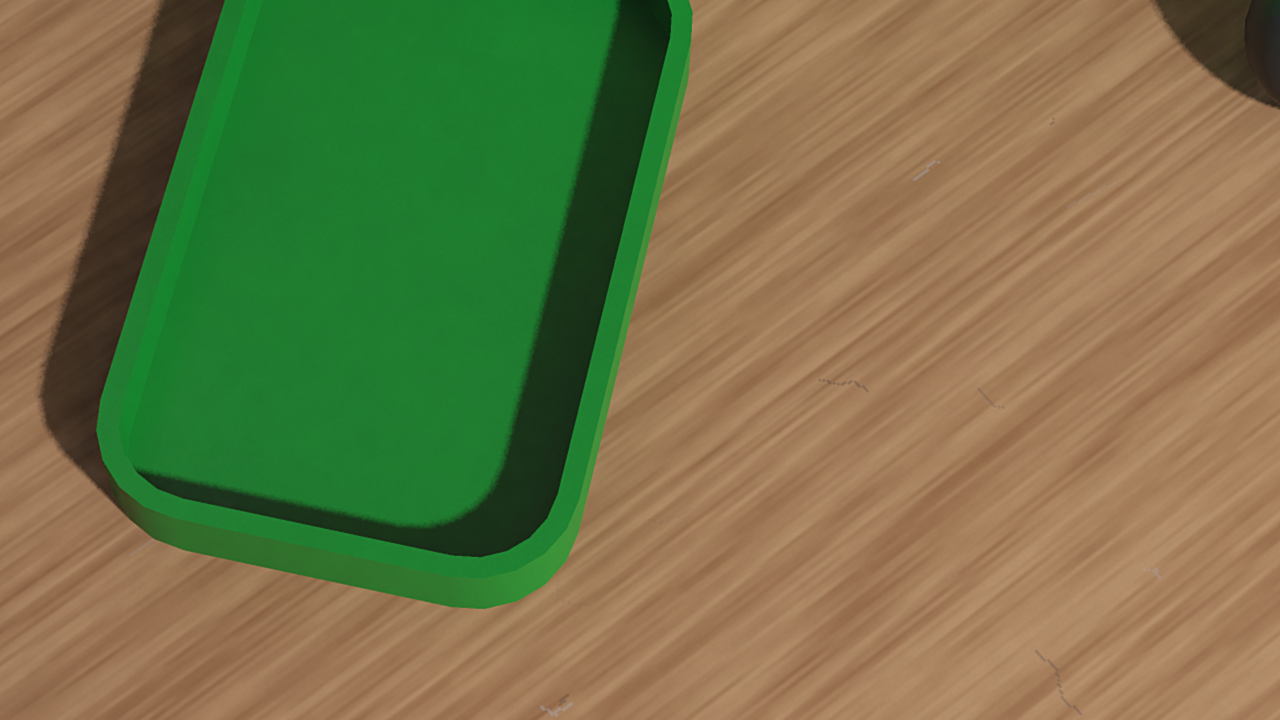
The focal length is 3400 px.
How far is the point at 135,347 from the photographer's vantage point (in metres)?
0.765

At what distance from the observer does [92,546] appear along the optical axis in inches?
30.13

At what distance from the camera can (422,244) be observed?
79.5 cm

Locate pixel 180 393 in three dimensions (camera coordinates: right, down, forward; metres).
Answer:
(-0.105, 0.008, 0.778)

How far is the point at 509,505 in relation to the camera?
768mm

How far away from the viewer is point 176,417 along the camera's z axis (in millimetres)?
776

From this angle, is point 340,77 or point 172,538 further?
point 340,77

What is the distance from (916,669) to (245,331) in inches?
6.79

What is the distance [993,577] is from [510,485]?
11.1cm

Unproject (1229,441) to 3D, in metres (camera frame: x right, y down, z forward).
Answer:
(0.135, 0.019, 0.782)

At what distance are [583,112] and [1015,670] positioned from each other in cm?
16.9

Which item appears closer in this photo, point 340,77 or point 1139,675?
point 1139,675

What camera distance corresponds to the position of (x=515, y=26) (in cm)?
82.0

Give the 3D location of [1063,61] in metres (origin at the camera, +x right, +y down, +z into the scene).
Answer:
(0.102, -0.072, 0.823)

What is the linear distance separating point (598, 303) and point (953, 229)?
0.087m

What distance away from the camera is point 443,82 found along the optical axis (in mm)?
813

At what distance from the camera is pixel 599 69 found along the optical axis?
0.816 m

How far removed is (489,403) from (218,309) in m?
0.067

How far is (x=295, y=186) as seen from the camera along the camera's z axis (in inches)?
31.53

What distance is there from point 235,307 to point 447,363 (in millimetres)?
51
